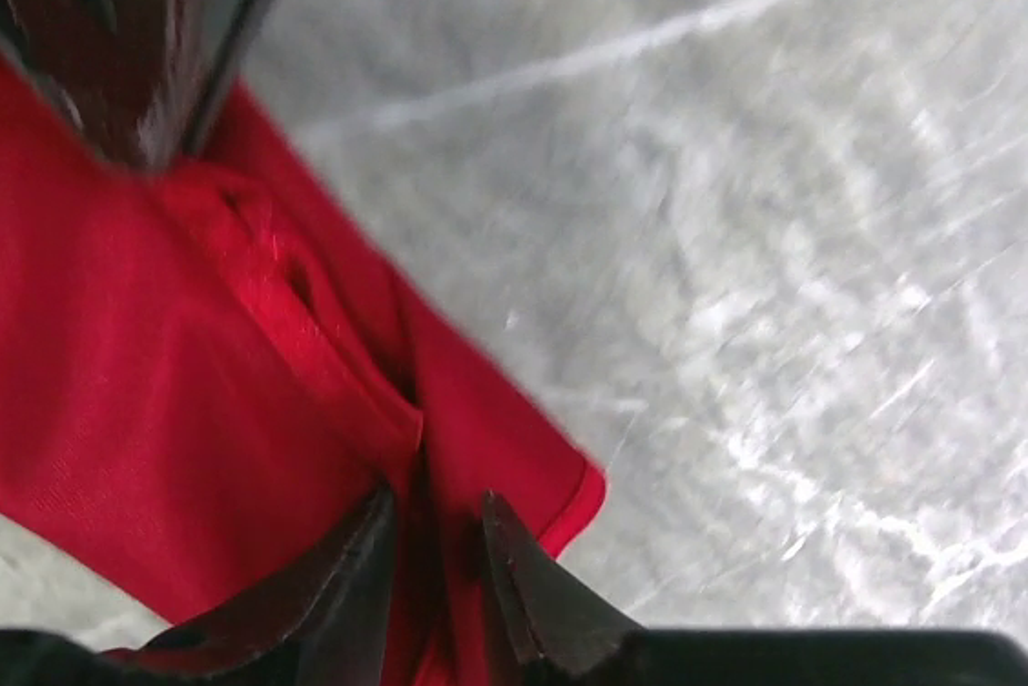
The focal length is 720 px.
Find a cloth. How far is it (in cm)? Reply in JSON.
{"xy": [172, 369], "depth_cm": 12.7}
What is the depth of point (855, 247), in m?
0.199
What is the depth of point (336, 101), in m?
0.136
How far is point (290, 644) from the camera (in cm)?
7.3
